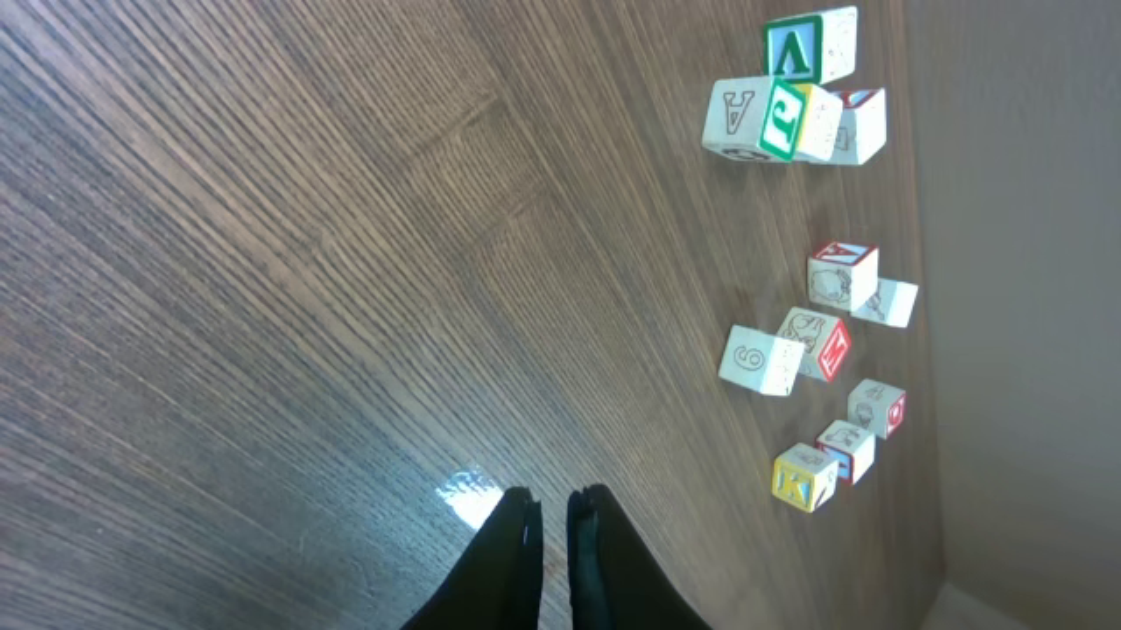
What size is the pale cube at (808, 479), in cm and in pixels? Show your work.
Real span: about 4.1 cm
Edges: (774, 462), (832, 491)
Span in pixels = sqrt((832 - 774)^2 + (491 - 462)^2) = 65 px
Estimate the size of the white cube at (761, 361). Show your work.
Real span: about 3.8 cm
Edges: (724, 351), (796, 372)
Span in pixels = sqrt((796 - 724)^2 + (372 - 351)^2) = 75 px
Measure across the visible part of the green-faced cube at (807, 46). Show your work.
Real span: about 4.1 cm
Edges: (767, 48), (856, 44)
Span in pixels = sqrt((856 - 767)^2 + (48 - 44)^2) = 89 px
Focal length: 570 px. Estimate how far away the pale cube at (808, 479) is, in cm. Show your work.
Depth = focal length * real span / span in pixels = 570 * 4.1 / 65 = 36.0 cm
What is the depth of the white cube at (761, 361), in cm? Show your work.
Depth = focal length * real span / span in pixels = 570 * 3.8 / 75 = 28.9 cm
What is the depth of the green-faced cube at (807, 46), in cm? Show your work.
Depth = focal length * real span / span in pixels = 570 * 4.1 / 89 = 26.3 cm
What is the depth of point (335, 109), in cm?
15.9
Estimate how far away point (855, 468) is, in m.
0.40
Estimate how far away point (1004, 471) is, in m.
0.58
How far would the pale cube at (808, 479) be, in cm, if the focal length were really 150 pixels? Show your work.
Depth = focal length * real span / span in pixels = 150 * 4.1 / 65 = 9.5 cm
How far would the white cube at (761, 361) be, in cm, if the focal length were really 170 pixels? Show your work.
Depth = focal length * real span / span in pixels = 170 * 3.8 / 75 = 8.6 cm
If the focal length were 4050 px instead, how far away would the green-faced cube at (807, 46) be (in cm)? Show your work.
Depth = focal length * real span / span in pixels = 4050 * 4.1 / 89 = 186.6 cm
